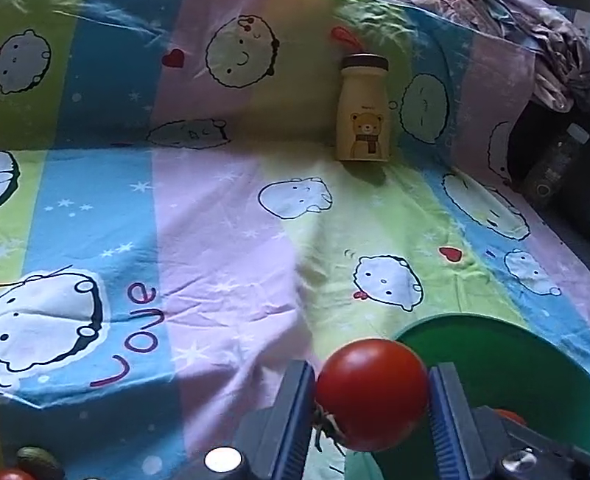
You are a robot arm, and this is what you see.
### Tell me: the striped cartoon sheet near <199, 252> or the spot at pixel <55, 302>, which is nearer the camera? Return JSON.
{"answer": "spot at pixel <55, 302>"}

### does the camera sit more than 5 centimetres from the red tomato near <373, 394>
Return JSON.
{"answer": true}

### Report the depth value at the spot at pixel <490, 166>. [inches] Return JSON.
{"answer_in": 28.2}

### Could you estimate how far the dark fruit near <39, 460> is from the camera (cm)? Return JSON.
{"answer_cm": 20.2}

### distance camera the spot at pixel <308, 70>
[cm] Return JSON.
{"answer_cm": 54.8}

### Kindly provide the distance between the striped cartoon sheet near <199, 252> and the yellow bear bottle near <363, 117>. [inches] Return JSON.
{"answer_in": 10.8}

